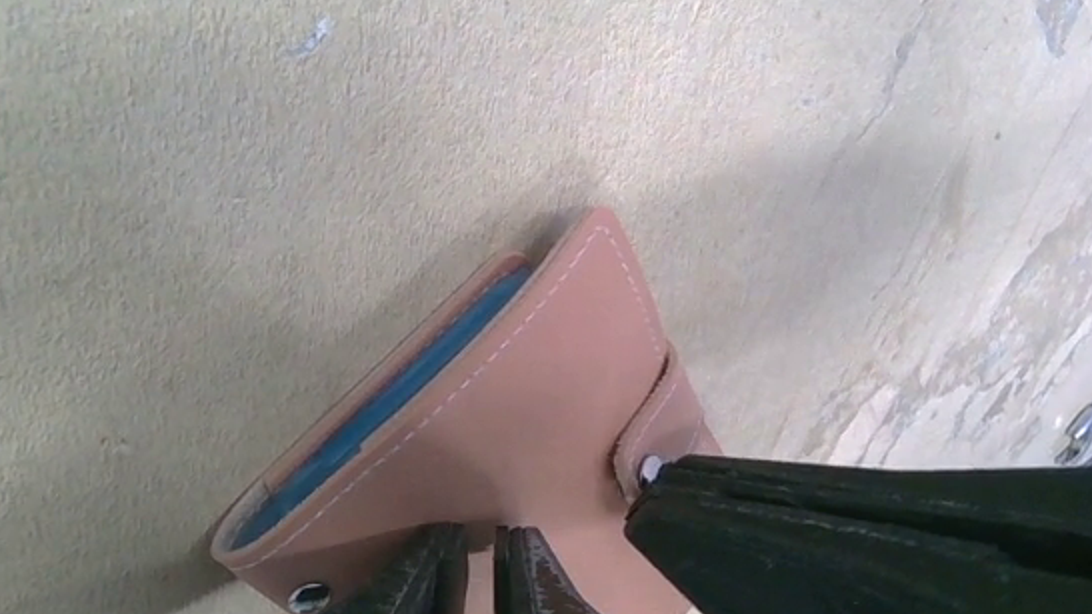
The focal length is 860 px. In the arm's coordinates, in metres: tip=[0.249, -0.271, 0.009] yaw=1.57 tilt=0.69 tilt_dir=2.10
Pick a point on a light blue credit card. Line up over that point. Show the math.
Light blue credit card: at (399, 399)
Spot straight below the gripper: (418, 491)
Gap right in the image ≈ -0.007 m
Gap up in the image ≈ 0.027 m
Image right, in the arm's axes = (cos(yaw), sin(yaw)) = (cos(1.57), sin(1.57)) = (0.001, 1.000)
Image up, in the arm's axes = (-sin(yaw), cos(yaw)) = (-1.000, 0.001)
Move = gap right × image right + gap up × image up = -0.007 × (0.001, 1.000) + 0.027 × (-1.000, 0.001) = (-0.027, -0.007) m
Target = tip + move = (0.249, -0.271) + (-0.027, -0.007) = (0.222, -0.278) m
Length of the move = √((-0.027)² + (-0.007)²) = 0.028 m
Already lined up (within 0.02 m)? 0.028 ≥ 0.02, so no
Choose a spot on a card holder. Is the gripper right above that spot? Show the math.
Card holder: at (495, 413)
Spot straight below the gripper: (418, 491)
Gap right in the image ≈ 0.007 m
Gap up in the image ≈ 0.023 m
Image right, in the arm's axes = (cos(yaw), sin(yaw)) = (cos(1.57), sin(1.57)) = (0.001, 1.000)
Image up, in the arm's axes = (-sin(yaw), cos(yaw)) = (-1.000, 0.001)
Move = gap right × image right + gap up × image up = 0.007 × (0.001, 1.000) + 0.023 × (-1.000, 0.001) = (-0.023, 0.007) m
Target = tip + move = (0.249, -0.271) + (-0.023, 0.007) = (0.226, -0.264) m
Length of the move = √((-0.023)² + 0.007²) = 0.024 m
Lined up (within 0.02 m)? 0.024 ≥ 0.02, so no
